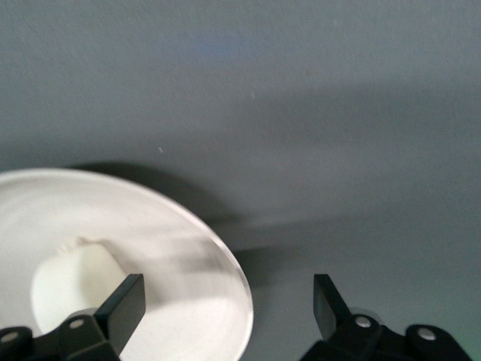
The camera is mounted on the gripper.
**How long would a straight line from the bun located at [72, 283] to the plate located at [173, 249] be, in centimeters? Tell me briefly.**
6.6 centimeters or so.

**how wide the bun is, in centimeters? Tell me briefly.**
About 3.8 centimeters, judging by the image.

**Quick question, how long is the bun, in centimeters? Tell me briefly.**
Around 6.0 centimeters, longest side.

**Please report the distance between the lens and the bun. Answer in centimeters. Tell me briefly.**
18.0 centimeters or so.

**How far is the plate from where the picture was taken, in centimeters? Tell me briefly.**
18.4 centimeters from the camera.

